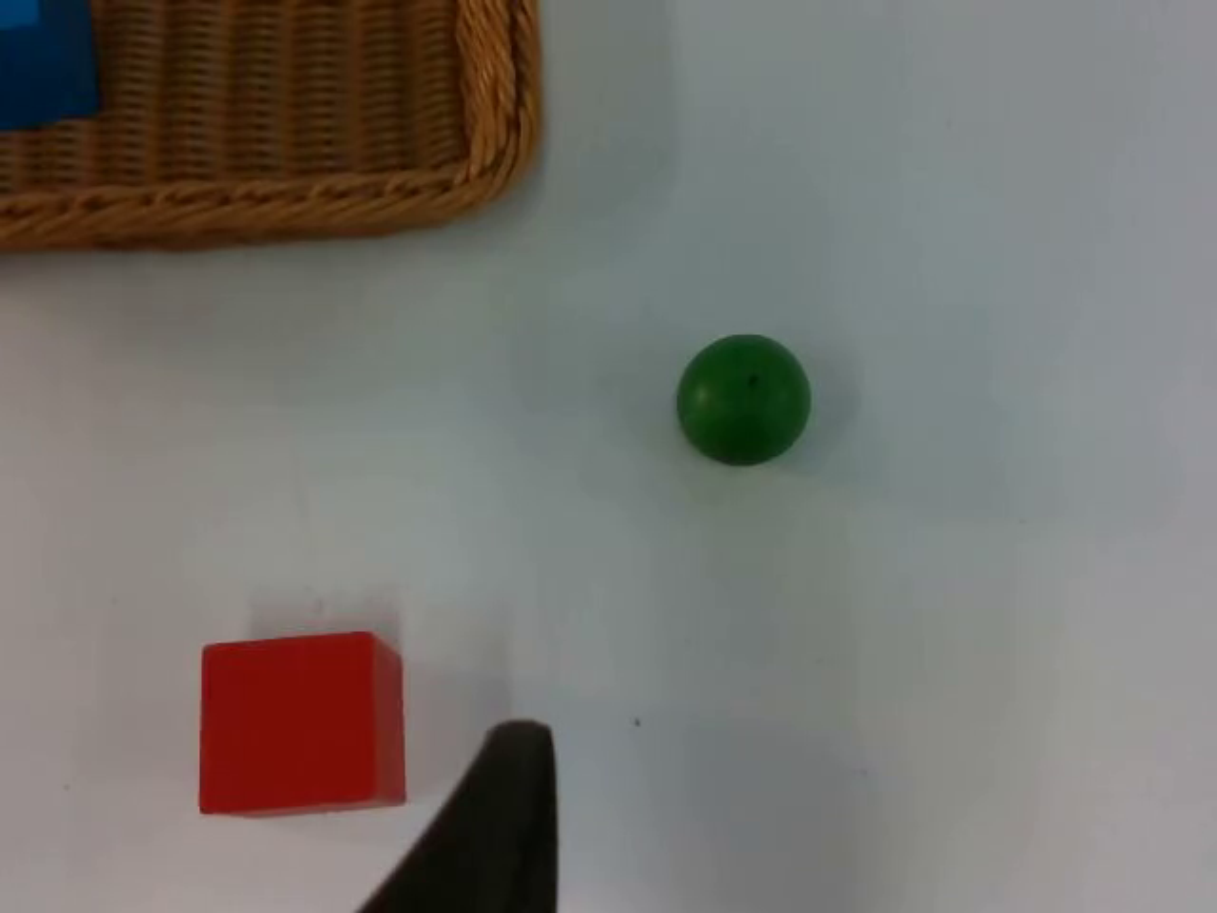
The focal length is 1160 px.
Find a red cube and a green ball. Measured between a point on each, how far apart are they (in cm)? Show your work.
Red cube: at (301, 723), depth ~ 32.8 cm
Green ball: at (742, 400), depth ~ 37.4 cm
Gap across the image ~ 16.1 cm
Depth gap = 37.4 - 32.8 = 4.6 cm
Total distance = sqrt(gap across the image**2 + depth gap**2) = sqrt(16.1**2 + 4.6**2) = 16.7 cm
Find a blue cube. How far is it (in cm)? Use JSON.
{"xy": [42, 58], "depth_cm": 39.4}
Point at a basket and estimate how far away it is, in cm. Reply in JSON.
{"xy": [288, 200], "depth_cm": 37.0}
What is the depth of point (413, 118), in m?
0.43
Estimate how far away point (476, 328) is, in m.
0.42
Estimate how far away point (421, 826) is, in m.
0.37
